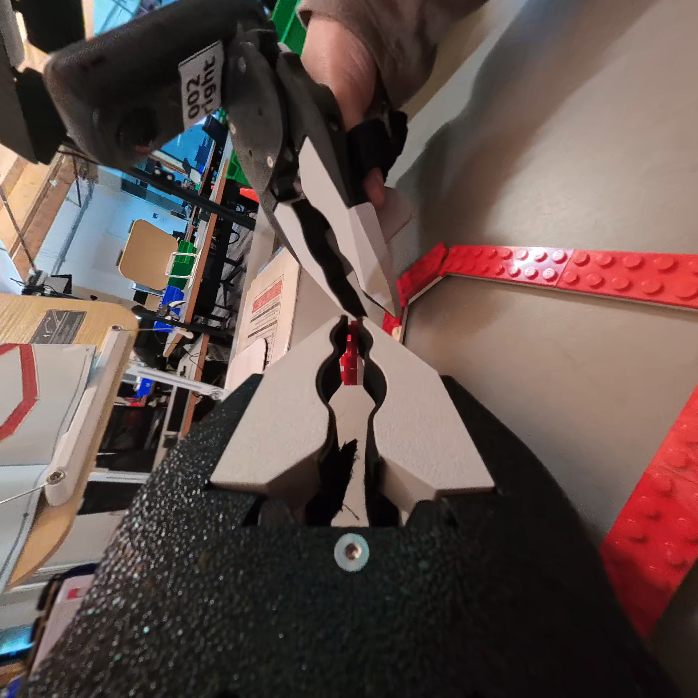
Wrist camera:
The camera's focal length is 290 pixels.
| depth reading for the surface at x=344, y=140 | 13.9 cm |
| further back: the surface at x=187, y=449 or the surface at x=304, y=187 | The surface at x=304, y=187 |
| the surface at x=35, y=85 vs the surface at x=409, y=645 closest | The surface at x=409, y=645 |
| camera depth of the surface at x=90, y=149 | 13.1 cm |
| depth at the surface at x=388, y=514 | 16.8 cm |
